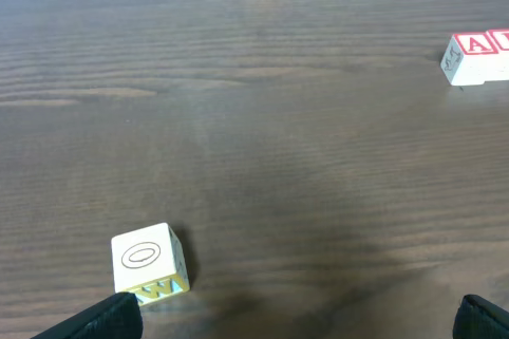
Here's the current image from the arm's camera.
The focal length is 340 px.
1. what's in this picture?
a dark wood-grain surface with a few pale letter blocks on it, one near the lower left and others at the top right, with black gripper tips at the bottom edge.
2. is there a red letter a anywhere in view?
yes, there's a red letter a at the top right.
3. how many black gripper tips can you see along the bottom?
there are two black gripper tips.
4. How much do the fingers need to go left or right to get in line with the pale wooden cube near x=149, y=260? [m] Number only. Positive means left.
0.072
